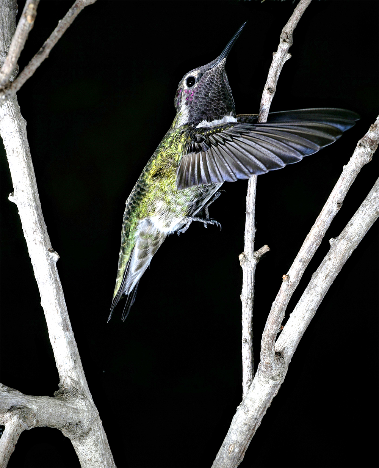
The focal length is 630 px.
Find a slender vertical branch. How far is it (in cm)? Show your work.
Pixel: (248, 288)
Opposite edges: (243, 398), (254, 175)
Size in the image = √((254 − 243)² + (398 − 175)²) = 223 px
Real size ≈ 6.7 cm
Depth = focal length × real size ÷ size in the image = 630 × 6.7 ÷ 223 = 18.9 cm
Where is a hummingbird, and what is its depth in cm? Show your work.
Pixel: (209, 163)
Opposite edges: (108, 320), (344, 109)
Size in the image = √((344 − 108)² + (320 − 109)²) = 317 px
Real size ≈ 9.2 cm
Depth = focal length × real size ÷ size in the image = 630 × 9.2 ÷ 317 = 18.3 cm
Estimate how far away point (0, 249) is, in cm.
20.8
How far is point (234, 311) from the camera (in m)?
0.22
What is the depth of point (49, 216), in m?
0.21
